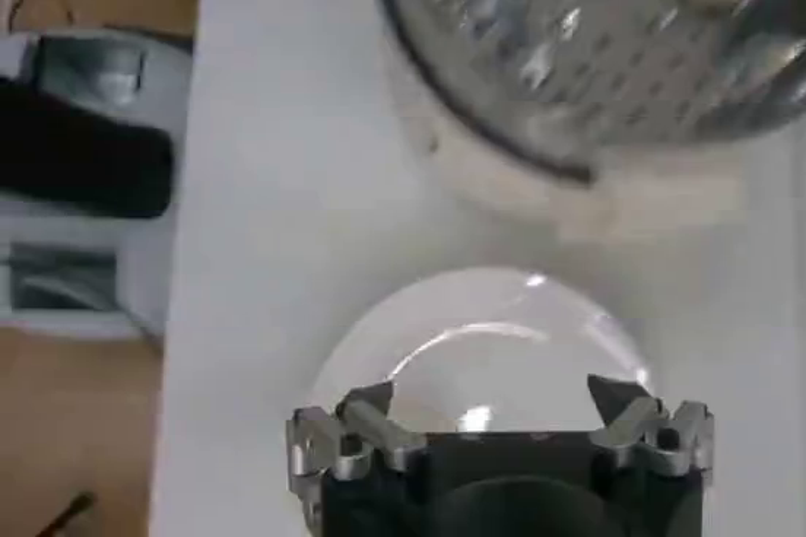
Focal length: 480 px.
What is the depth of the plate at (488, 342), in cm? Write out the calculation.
Physical size ~ 25.6 cm
Edge pixels: (335, 350), (635, 350)
Size in pixels = 635 - 335 = 300 px
Depth = focal length * physical size / size in pixels = 480 * 25.6 / 300 = 41.0 cm
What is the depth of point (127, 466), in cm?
102.8
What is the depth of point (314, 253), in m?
0.408
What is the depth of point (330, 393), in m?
0.381
